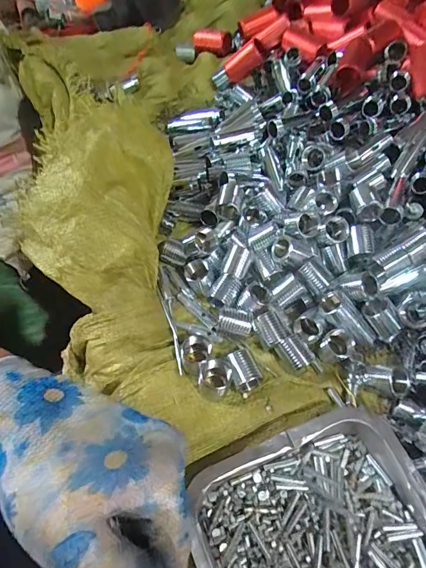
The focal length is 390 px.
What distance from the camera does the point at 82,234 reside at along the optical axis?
0.381m

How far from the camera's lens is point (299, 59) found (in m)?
0.586

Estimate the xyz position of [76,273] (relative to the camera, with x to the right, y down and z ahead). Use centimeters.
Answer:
(-13.3, -1.0, 37.8)

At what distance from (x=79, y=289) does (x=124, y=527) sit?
0.805 ft

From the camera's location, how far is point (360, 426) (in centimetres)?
33.8

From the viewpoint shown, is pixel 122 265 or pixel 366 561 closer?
pixel 366 561

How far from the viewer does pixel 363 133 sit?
0.496 meters

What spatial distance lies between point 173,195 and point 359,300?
0.254 metres

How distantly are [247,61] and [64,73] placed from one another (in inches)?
10.99

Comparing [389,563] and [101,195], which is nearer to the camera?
[389,563]

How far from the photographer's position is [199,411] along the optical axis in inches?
13.90

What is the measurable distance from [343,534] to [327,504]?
0.072 feet

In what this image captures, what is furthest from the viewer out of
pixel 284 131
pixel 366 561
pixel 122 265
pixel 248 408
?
pixel 284 131

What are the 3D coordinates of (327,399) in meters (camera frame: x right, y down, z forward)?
(0.109, 0.110, 0.369)

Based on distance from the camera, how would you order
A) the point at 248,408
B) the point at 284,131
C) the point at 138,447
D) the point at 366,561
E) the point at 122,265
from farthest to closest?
the point at 284,131
the point at 122,265
the point at 248,408
the point at 366,561
the point at 138,447

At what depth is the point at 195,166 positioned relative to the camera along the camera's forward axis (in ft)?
1.751

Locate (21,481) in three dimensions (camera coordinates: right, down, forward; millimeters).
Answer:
(-85, 87, 171)

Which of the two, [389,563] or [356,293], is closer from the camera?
[389,563]

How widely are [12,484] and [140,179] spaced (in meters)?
0.328

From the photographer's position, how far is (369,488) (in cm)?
31.5

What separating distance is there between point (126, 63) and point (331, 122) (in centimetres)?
34.8

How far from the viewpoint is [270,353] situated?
0.389 m

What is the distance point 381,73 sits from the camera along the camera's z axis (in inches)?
20.70
